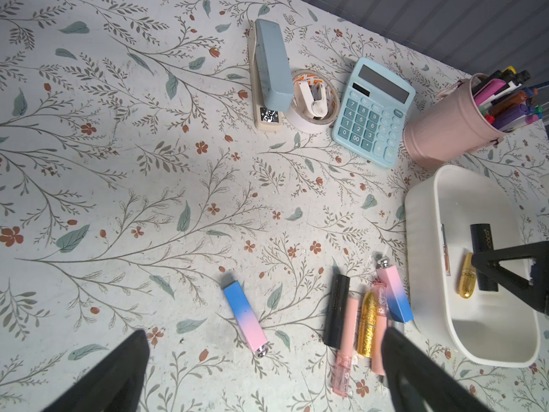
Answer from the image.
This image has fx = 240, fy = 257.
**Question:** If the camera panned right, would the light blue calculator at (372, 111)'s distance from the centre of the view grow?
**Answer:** no

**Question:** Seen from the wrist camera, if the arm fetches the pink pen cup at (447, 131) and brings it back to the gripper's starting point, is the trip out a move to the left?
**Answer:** no

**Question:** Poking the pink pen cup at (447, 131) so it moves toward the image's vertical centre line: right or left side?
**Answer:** right

